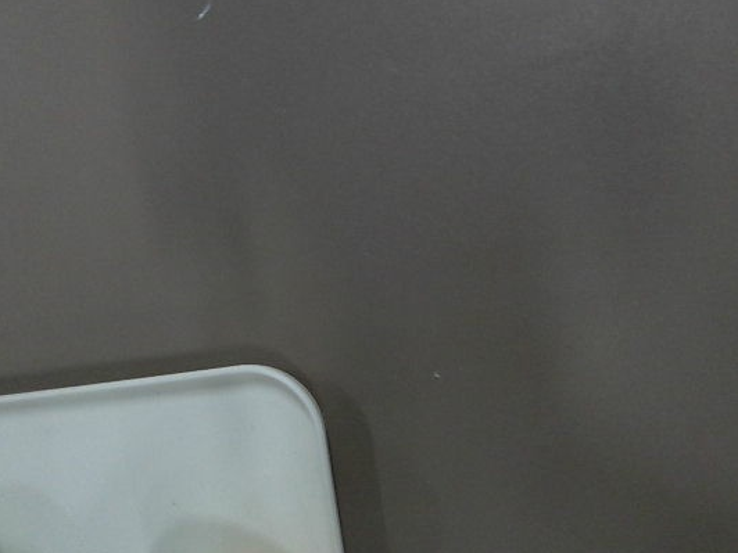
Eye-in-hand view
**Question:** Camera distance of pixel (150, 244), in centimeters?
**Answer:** 31.6

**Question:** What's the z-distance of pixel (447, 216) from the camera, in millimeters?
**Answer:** 280

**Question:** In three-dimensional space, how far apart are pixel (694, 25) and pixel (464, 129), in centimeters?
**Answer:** 10.1

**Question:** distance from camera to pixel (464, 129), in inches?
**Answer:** 10.9

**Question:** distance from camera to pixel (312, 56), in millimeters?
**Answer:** 290

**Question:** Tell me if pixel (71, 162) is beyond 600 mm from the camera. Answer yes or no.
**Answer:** No.

